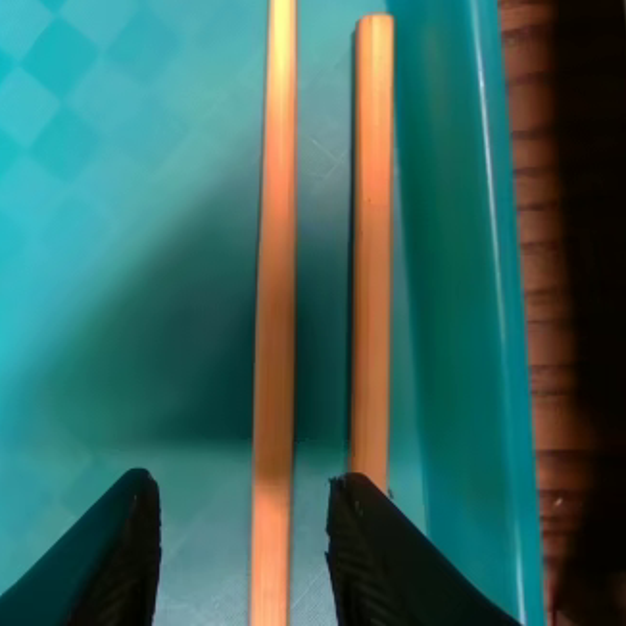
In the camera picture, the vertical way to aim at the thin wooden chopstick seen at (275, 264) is up.
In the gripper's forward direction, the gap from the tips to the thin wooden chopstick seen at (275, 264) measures 1.5 inches.
